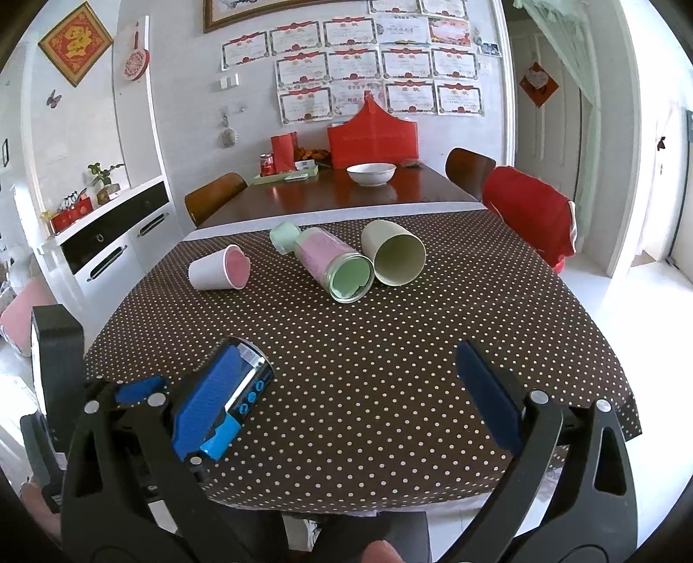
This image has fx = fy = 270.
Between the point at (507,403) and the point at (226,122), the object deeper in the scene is the point at (226,122).
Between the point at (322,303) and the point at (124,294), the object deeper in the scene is the point at (124,294).
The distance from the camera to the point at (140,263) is 114.4 centimetres.
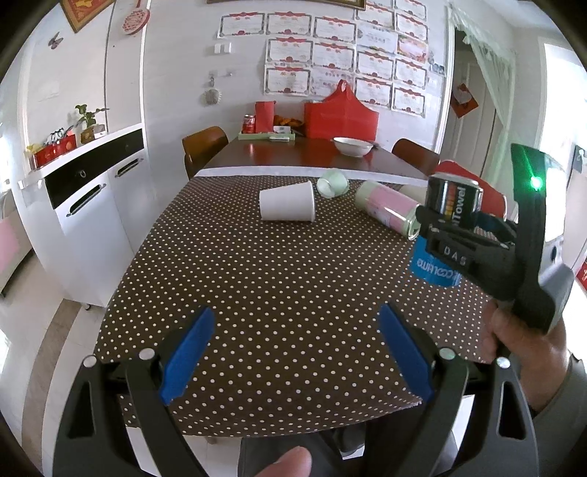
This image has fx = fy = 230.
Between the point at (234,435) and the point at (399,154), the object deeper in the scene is the point at (399,154).
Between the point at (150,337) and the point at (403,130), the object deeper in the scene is the point at (403,130).
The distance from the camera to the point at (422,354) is 6.8 centimetres.
